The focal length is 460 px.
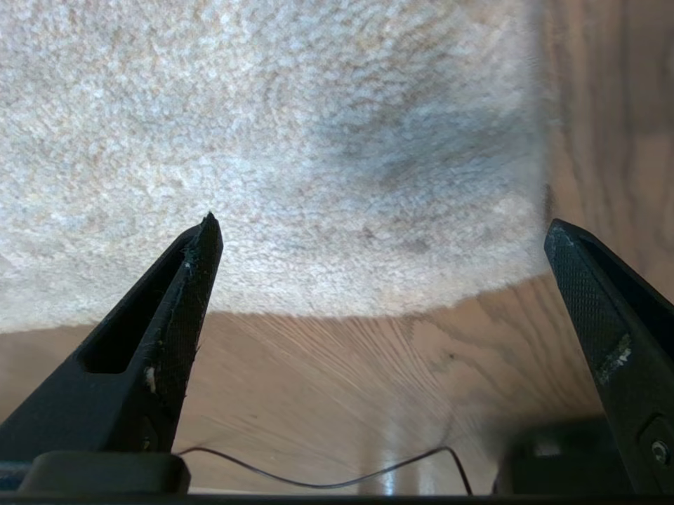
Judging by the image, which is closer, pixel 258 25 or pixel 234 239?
pixel 258 25

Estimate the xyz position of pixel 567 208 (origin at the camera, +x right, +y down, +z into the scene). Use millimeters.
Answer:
(107, -20, 211)

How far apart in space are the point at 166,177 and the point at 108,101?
0.134ft

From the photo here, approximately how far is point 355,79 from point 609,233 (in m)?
0.154

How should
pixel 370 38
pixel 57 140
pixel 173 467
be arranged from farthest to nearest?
pixel 57 140
pixel 370 38
pixel 173 467

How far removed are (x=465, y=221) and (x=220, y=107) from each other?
11.0 centimetres

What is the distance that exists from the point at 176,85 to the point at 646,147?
18.0 cm

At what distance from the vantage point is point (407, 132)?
0.164 metres

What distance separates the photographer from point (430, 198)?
0.187 metres

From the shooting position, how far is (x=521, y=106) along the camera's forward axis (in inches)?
6.42

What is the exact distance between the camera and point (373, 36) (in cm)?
13.9

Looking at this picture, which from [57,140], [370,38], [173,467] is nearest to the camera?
[173,467]

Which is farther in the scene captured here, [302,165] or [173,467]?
[302,165]

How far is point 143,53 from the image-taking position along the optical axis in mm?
159

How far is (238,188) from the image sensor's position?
0.665ft

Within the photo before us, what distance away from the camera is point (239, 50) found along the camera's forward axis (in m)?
0.149

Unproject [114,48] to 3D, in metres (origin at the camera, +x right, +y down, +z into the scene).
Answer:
(-0.076, -0.070, 0.160)

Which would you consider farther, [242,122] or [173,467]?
[242,122]

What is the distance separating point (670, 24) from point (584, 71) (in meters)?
0.026

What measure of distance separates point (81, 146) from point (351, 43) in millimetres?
133

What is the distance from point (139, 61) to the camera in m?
0.162

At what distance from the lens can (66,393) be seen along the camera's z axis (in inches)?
2.92

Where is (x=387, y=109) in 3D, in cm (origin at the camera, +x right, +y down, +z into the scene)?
(1.7, -4.9, 15.7)
